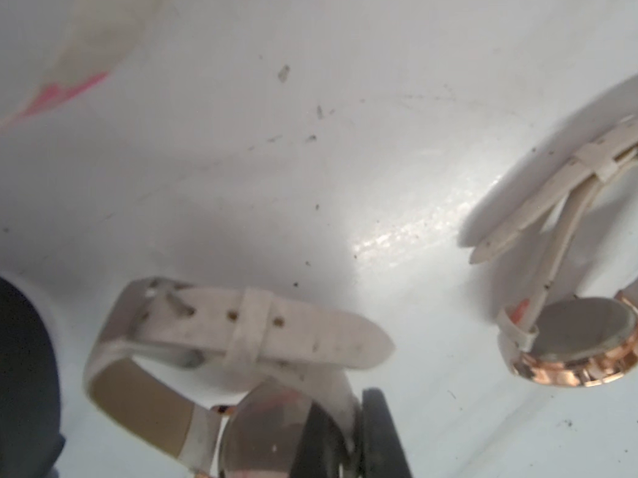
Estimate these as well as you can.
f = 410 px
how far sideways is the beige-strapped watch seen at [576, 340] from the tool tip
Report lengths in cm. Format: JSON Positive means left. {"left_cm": -5.1}
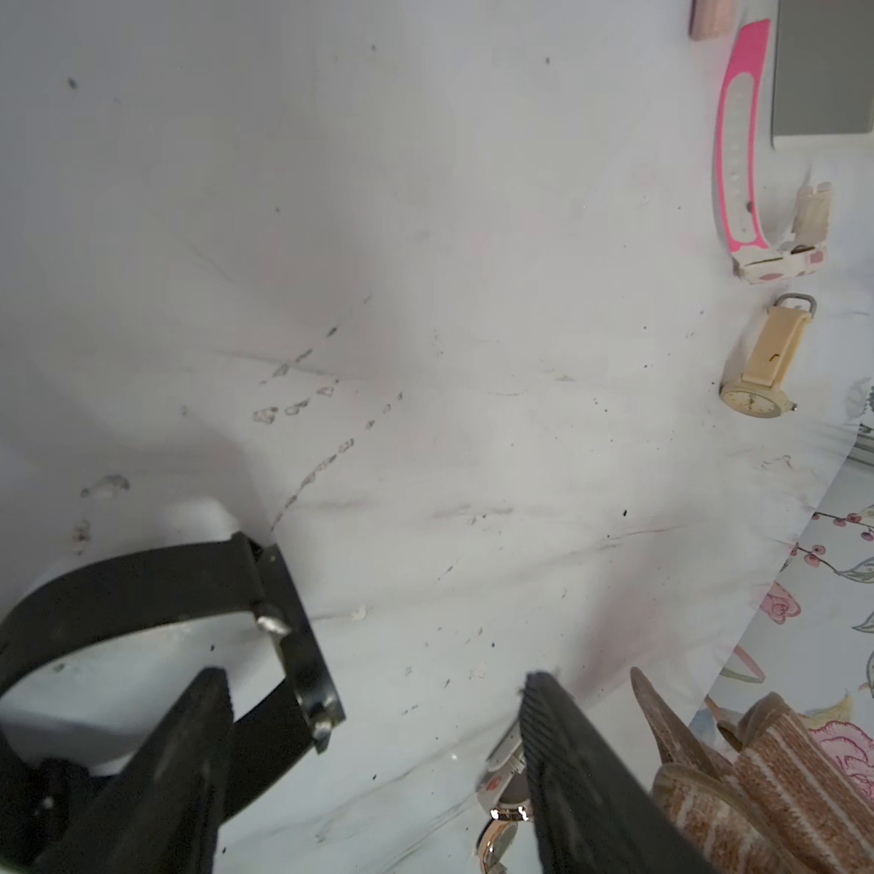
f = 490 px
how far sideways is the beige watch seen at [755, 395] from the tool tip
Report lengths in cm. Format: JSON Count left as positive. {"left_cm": -20.1}
